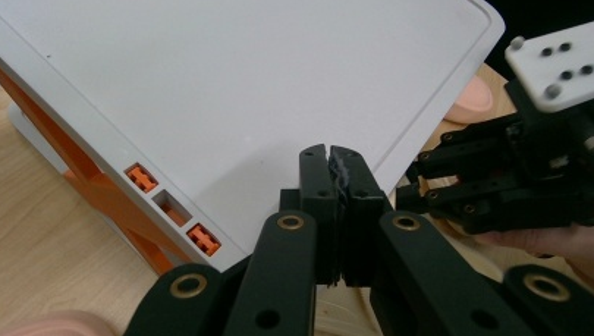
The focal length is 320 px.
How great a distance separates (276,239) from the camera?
0.067 metres

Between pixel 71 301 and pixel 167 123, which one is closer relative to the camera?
pixel 167 123

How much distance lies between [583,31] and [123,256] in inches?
12.12

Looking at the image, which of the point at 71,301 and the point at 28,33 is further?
the point at 71,301

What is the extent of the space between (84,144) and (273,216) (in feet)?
0.218

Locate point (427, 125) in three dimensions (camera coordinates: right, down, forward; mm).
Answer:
(58, -19, 141)

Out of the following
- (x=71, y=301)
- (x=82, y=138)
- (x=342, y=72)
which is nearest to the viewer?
(x=82, y=138)

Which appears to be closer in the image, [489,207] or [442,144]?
[489,207]

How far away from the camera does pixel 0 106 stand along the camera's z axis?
0.264 metres

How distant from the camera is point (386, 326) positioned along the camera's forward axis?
7.3cm

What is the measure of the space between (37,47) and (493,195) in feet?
0.724

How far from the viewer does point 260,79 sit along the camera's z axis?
0.128m

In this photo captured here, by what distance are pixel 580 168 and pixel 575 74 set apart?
50mm

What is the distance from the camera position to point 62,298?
0.214 metres

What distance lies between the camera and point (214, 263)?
0.291ft

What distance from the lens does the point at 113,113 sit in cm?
10.3

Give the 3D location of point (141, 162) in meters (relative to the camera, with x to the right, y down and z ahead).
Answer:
(-0.047, -0.002, 0.096)

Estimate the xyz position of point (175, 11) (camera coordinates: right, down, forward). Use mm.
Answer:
(-51, -66, 132)

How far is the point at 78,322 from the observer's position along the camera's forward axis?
0.210 meters

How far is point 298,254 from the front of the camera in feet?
0.205

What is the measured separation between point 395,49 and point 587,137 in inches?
3.83

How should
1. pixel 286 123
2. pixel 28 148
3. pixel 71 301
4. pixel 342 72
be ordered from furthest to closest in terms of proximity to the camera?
pixel 28 148 → pixel 71 301 → pixel 342 72 → pixel 286 123

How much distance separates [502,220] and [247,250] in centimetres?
15.9
